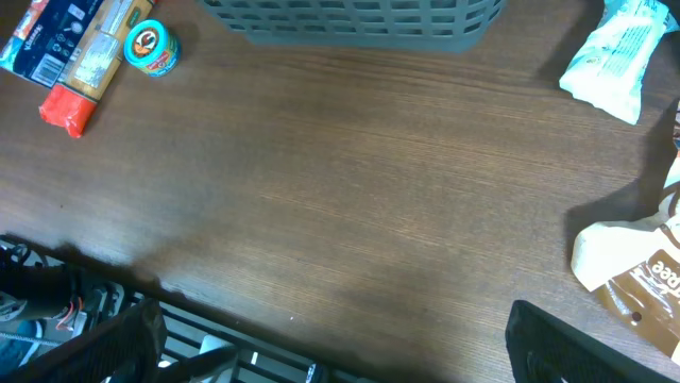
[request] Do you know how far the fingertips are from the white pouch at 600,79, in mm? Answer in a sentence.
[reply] The white pouch at 600,79 sits 354 mm from the gripper's fingertips.
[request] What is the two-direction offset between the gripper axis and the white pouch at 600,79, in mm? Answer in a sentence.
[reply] To line the gripper up with the white pouch at 600,79 in its own frame, it should move 241 mm to the right and 34 mm up.
